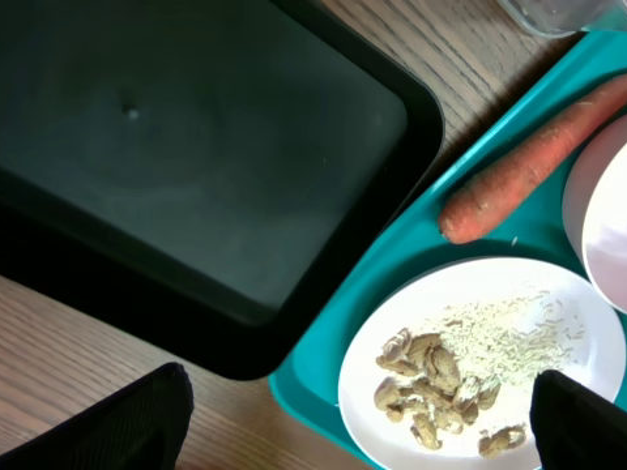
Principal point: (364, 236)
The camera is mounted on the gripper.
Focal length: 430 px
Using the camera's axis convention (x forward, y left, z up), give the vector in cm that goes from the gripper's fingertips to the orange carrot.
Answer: (12.1, -6.8, 5.5)
